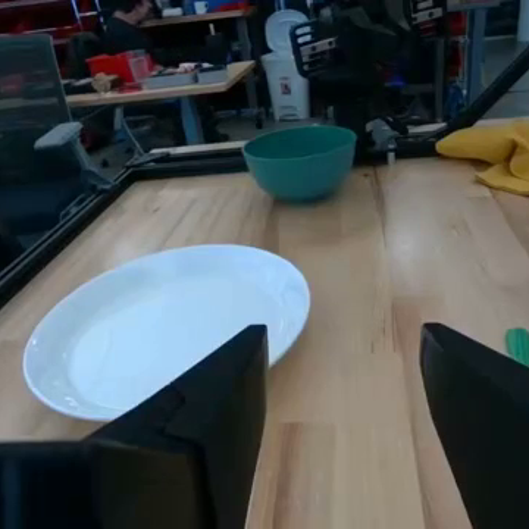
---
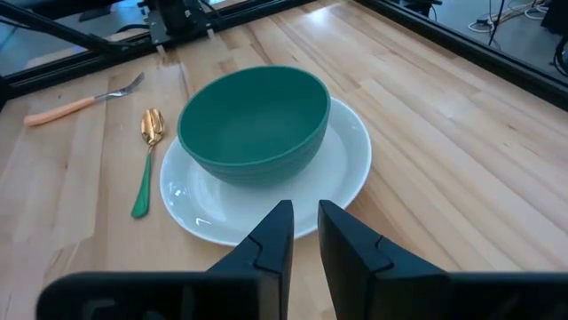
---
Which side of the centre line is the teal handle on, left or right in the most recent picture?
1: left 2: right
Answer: 1
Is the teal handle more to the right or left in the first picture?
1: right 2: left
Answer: 1
